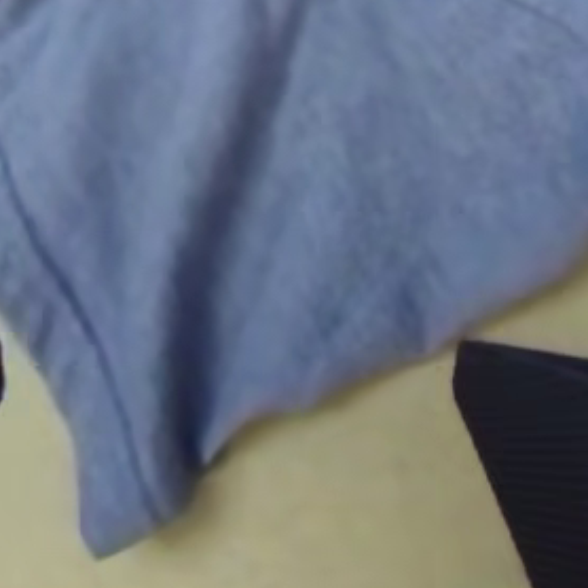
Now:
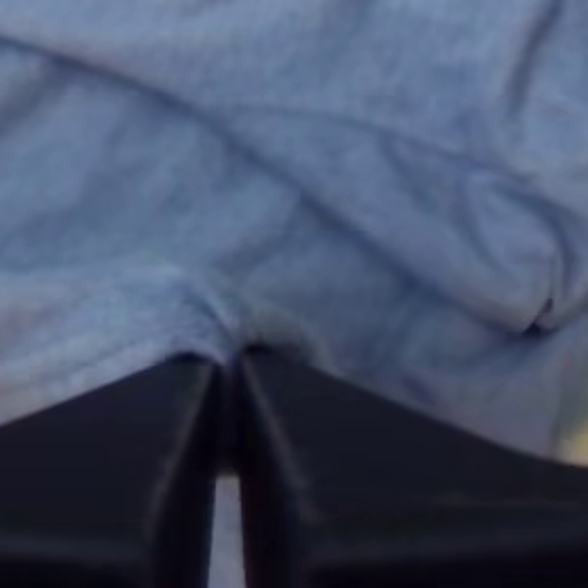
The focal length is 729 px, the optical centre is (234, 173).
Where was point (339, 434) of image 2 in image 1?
on the gripper
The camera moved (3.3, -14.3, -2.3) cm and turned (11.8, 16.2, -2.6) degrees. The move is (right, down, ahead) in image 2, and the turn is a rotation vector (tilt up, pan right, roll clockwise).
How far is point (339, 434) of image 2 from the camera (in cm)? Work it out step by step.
In image 1: it moves with the camera, so can't triangulate
Estimated depth ≈ 6.5 cm
